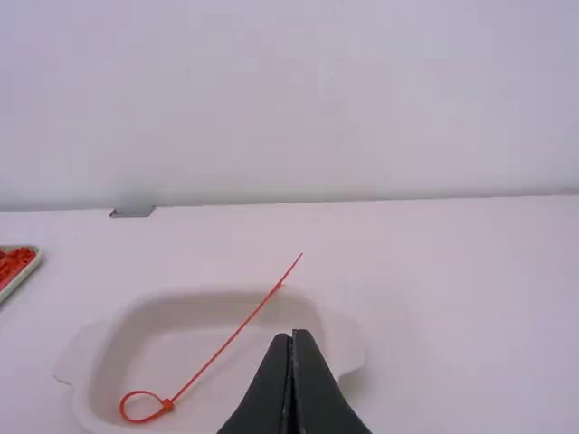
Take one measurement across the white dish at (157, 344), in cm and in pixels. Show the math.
Actual size ≈ 20.0 cm
Opposite edges: (74, 411), (315, 306)
Size in pixels = √((315 − 74)² + (411 − 306)²) = 263 px
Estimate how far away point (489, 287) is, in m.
0.402
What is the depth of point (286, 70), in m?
0.511
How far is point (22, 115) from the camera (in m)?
0.527
